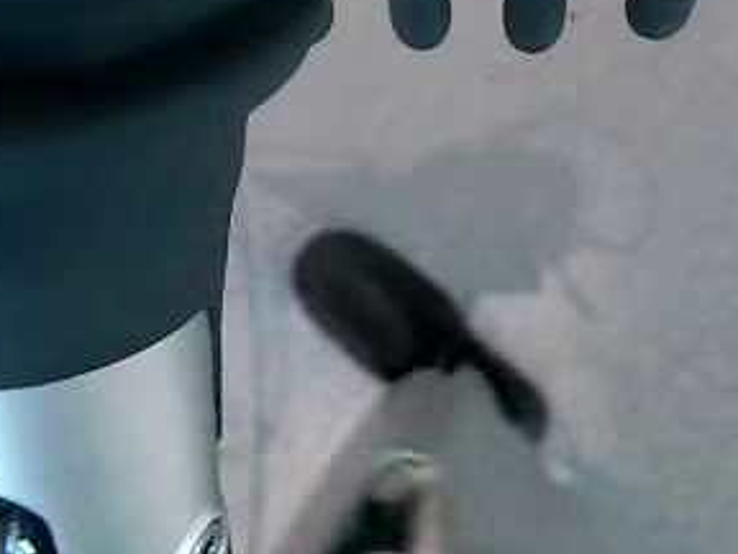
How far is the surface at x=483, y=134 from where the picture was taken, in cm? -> 52.9 centimetres
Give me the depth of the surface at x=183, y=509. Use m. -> 0.107 metres
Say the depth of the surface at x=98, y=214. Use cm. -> 7.3 centimetres
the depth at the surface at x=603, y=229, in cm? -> 51.3 centimetres
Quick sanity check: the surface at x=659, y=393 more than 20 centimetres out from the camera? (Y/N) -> Y
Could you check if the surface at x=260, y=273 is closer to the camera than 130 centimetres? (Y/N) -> Y
